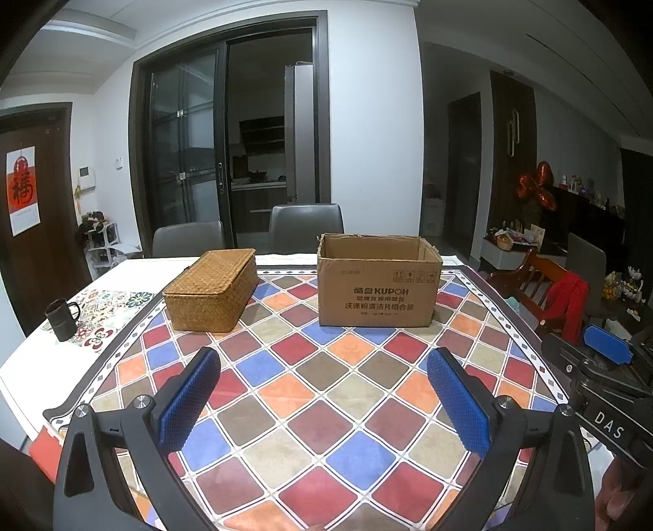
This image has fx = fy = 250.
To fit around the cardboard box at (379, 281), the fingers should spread 0.230 metres.
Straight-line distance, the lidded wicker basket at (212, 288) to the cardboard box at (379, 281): 0.323 metres.
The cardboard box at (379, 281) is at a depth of 0.448 metres.
